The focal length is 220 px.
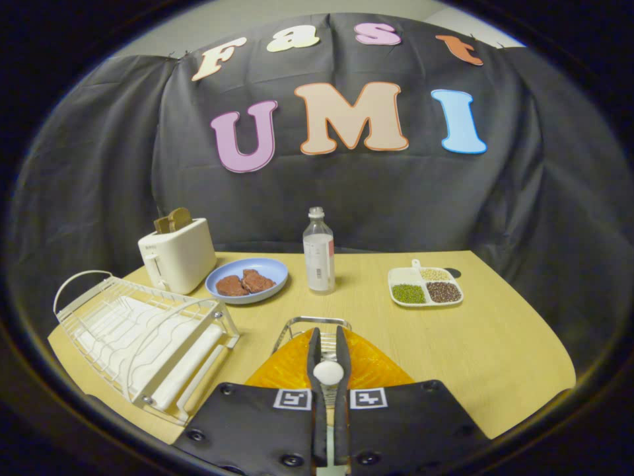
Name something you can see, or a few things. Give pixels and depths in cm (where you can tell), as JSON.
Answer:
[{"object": "table", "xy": [496, 344], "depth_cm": 20.9}, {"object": "white wire dish rack", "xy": [140, 337]}, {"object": "cream toaster", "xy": [177, 255], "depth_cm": 42.0}, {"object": "white spoon", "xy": [327, 372], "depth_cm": 8.1}, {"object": "clear bottle", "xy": [319, 255]}, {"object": "blue plate", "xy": [246, 281], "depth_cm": 47.5}]

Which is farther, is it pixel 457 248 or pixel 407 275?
pixel 457 248

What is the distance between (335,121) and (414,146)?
27.0 cm

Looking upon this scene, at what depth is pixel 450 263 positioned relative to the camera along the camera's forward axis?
488 millimetres

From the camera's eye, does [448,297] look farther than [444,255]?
No

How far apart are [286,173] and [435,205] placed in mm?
504

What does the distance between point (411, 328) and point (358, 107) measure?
71.7 centimetres

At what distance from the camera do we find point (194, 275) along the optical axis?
47.3 cm

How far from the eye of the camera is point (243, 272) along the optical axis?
1.717 feet

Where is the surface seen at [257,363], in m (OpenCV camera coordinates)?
(-0.094, 0.213, 0.265)

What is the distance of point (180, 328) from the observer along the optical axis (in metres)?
0.30

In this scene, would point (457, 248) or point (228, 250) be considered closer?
point (457, 248)

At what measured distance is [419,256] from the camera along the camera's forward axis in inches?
21.60

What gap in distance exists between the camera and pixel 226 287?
0.45m

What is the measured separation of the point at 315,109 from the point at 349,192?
354 millimetres

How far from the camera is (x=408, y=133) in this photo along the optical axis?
0.57 meters

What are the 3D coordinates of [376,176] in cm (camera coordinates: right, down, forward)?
(18.4, -22.4, 63.5)

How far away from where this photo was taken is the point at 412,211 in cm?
63.3
